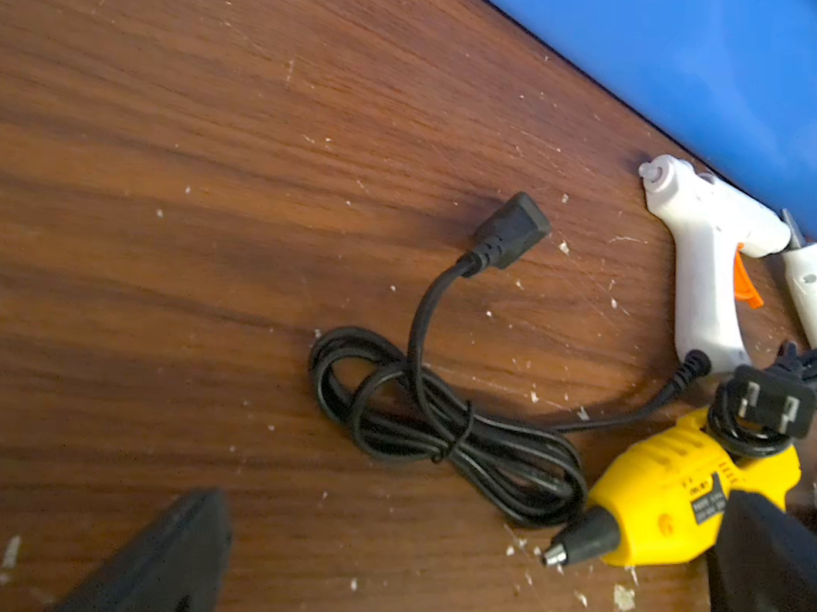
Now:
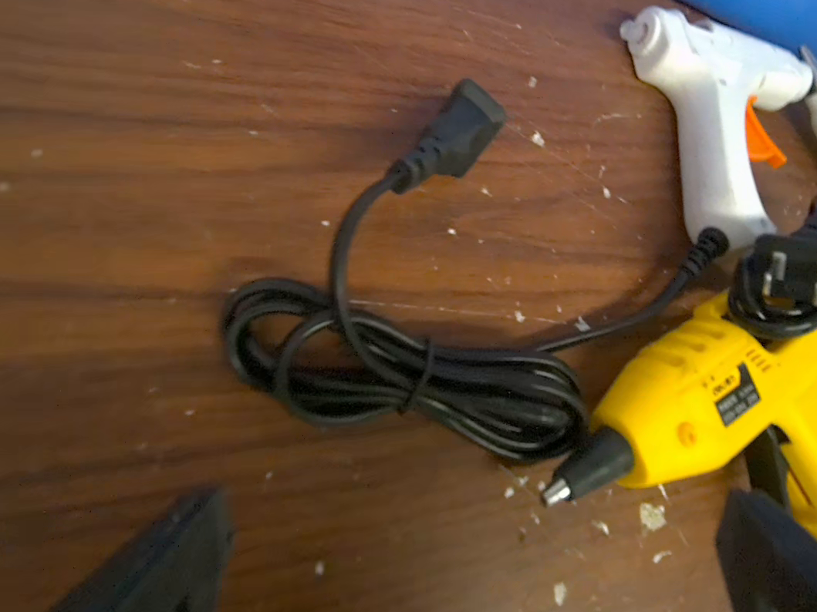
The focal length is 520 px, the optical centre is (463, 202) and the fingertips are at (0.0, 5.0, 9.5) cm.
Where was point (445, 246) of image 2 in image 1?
[482, 325]
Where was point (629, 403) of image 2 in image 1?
[620, 489]
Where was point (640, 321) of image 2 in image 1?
[630, 421]
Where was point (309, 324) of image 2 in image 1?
[384, 372]
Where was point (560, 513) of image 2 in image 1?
[549, 578]
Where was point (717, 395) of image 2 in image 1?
[693, 495]
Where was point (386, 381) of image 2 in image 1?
[435, 432]
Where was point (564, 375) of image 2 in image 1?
[571, 455]
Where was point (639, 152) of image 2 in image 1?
[643, 273]
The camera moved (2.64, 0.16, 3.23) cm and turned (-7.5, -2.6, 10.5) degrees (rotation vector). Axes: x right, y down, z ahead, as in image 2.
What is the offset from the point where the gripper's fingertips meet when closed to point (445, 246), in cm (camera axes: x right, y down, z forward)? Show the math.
Match in image 1: (482, 325)
Lens distortion: small
Without the rotation = (482, 325) rotated by (7.5, 2.6, -10.5) degrees = (521, 248)
Shift in x = 521 - 445 = 76 px
Pixels from centre = 521 - 463 = 58 px
Depth = (focal length × move right - pixels from centre × move ahead) / shift = (520 × 2.64 - 58 × 3.23) / 76 = (1372.8 - 187.34) / 76 = 1185.46 / 76 = 15.6 cm
Right of the camera = (x - centre x) × depth / focal length = (445 - 463) × 15.6 / 520 = -0.5 cm
Down from the camera = (y - centre y) × depth / focal length = (246 - 202) × 15.6 / 520 = 1.3 cm
Offset = (right, down, depth) - fingertips = (-0.5, 1.3, 15.6) - (0.0, 5.0, 9.5) = (-0.5, -3.7, 6.1) cm
Is that point where the fingertips would close? no
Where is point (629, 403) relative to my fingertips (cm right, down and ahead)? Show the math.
Match in image 1: (620, 489)
Lens distortion: small
Without the rotation = (620, 489) rotated by (7.5, 2.6, -10.5) degrees = (678, 377)
Shift in x = 678 - 629 = 49 px
Pixels from centre = 678 - 463 = 215 px
Depth = (focal length × move right - pixels from centre × move ahead) / shift = (520 × 2.64 - 215 × 3.23) / 49 = (1372.8 - 694.45) / 49 = 678.35 / 49 = 13.8 cm
Right of the camera ≈ 4.4 cm
Down from the camera ≈ 5.0 cm
Offset = (right, down, depth) - fingertips = (4.4, 5.0, 13.8) - (0.0, 5.0, 9.5) = (4.4, 0.0, 4.3) cm
Is that point where the fingertips would close? no
